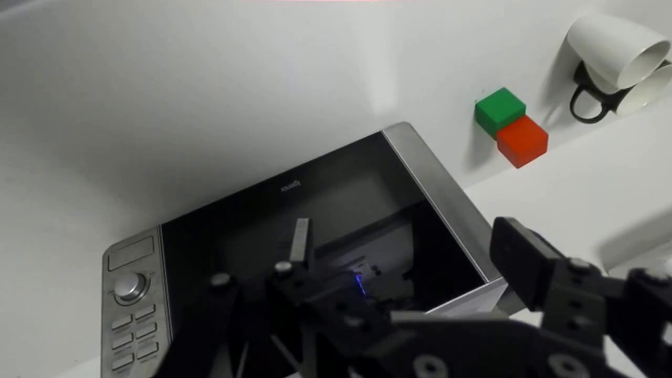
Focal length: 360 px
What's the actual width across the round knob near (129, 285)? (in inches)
1.3 in
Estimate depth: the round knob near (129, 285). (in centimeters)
41.4 cm
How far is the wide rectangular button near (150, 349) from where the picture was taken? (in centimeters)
37.7 cm
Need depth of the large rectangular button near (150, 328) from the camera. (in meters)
0.390 m
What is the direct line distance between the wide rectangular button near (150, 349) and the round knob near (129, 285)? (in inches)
3.2 in
